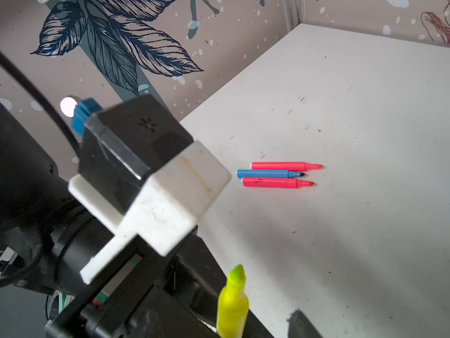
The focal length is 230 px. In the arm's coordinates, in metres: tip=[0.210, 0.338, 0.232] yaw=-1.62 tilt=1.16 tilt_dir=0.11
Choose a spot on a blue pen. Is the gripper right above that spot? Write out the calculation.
Blue pen: pixel (266, 174)
Where the gripper would land: (240, 331)
Error right in the image ≈ 0.006 m
Error up in the image ≈ 0.246 m
Image right, in the arm's axes = (cos(yaw), sin(yaw)) = (cos(-1.62), sin(-1.62)) = (-0.049, -0.999)
Image up, in the arm's axes = (-sin(yaw), cos(yaw)) = (0.999, -0.049)
Move = error right × image right + error up × image up = 0.006 × (-0.049, -0.999) + 0.246 × (0.999, -0.049) = (0.245, -0.018) m
New position = tip + move = (0.210, 0.338) + (0.245, -0.018) = (0.455, 0.320) m
Length of the move = √(0.245² + (-0.018)²) = 0.246 m
Lined up (within 0.02 m)? 0.246 ≥ 0.02, so no
